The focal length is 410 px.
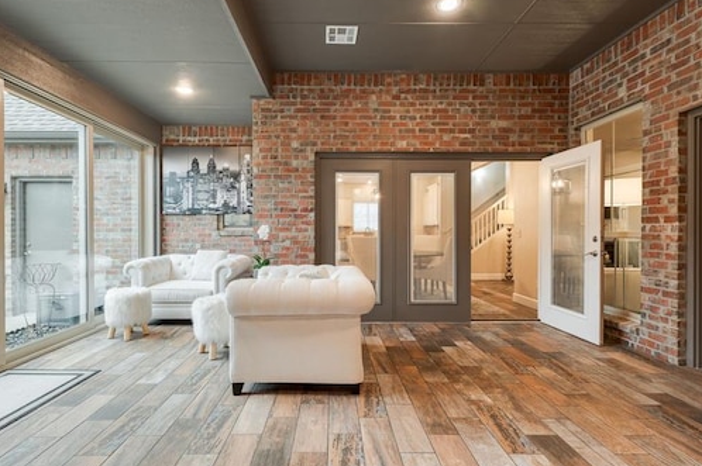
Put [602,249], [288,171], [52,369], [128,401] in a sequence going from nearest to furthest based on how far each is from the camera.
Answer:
[128,401] < [52,369] < [602,249] < [288,171]

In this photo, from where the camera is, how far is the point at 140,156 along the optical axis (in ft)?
18.8

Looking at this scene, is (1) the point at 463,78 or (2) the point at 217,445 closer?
(2) the point at 217,445

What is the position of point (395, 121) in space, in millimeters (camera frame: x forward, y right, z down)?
(4801, 504, -1291)

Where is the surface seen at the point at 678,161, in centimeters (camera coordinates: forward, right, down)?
(342, 261, -57)

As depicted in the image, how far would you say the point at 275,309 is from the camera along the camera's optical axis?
8.67 ft

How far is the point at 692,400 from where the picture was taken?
107 inches

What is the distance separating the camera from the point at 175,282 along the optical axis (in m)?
4.98

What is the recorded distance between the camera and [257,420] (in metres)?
2.35

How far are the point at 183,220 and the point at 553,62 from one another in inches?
201

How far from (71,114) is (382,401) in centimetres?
401

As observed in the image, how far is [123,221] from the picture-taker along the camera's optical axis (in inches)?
207

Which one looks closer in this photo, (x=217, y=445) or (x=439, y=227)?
(x=217, y=445)

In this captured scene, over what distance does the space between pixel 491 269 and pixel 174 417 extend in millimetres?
8224

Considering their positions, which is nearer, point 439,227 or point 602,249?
point 602,249

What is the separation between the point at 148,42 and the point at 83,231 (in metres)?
2.16

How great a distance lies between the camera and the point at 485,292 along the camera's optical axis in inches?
296

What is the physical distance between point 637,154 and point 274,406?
12.8ft

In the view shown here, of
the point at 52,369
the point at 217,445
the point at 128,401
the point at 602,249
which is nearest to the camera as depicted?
the point at 217,445

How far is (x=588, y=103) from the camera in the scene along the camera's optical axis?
4544mm

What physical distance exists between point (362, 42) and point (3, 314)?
12.5ft

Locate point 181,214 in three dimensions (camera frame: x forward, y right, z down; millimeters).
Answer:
(5914, -2497, -268)

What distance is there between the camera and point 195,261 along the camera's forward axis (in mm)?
5312
